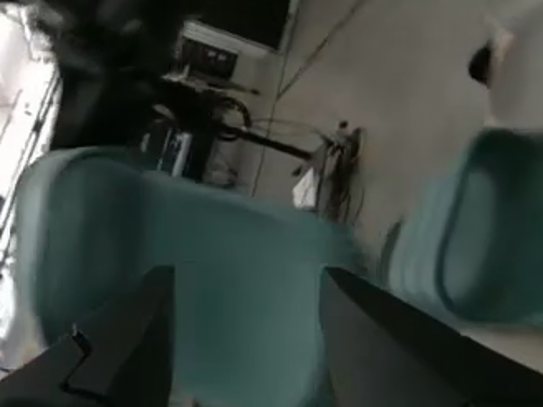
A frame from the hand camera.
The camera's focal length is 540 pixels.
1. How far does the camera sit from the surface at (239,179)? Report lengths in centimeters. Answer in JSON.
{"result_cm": 440.5}
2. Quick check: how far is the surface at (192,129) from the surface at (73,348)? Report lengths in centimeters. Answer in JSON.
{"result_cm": 32.1}
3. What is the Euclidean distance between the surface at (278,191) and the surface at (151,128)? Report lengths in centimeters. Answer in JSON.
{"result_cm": 364.9}
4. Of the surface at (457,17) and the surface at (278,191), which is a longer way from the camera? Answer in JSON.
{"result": "surface at (278,191)"}
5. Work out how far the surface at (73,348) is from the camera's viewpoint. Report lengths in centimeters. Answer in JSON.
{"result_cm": 6.8}
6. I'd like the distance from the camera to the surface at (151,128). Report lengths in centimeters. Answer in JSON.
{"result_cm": 35.0}
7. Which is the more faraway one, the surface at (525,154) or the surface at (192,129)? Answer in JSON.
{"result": "surface at (192,129)"}
